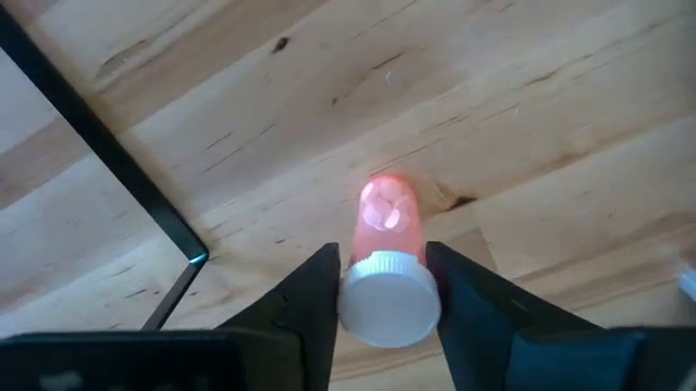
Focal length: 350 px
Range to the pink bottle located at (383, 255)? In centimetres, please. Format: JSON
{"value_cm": 8.8}
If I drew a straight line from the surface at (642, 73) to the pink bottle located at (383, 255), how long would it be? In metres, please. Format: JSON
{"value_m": 0.113}
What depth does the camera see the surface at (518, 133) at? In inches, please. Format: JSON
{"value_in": 5.2}
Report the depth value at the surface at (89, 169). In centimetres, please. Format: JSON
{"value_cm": 14.9}
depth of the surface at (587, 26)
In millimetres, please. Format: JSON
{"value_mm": 115}
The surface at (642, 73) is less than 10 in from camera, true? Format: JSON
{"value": true}
